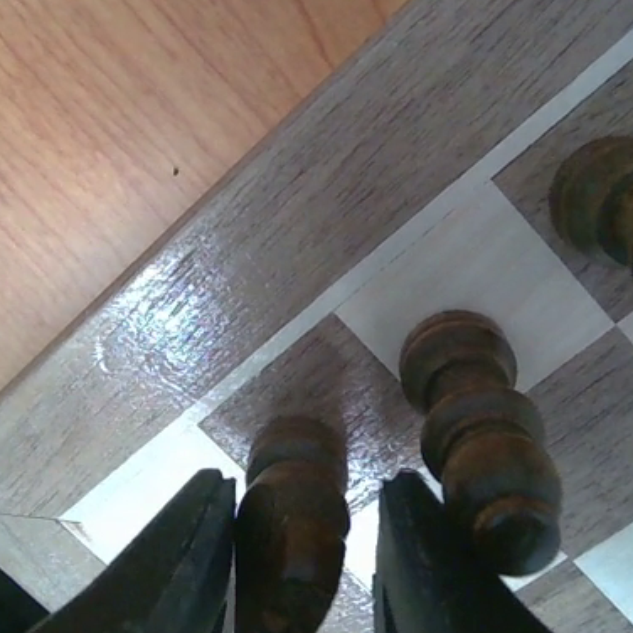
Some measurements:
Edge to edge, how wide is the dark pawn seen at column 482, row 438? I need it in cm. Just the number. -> 1.4
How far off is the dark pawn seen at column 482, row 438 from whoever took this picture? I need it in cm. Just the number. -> 7.2
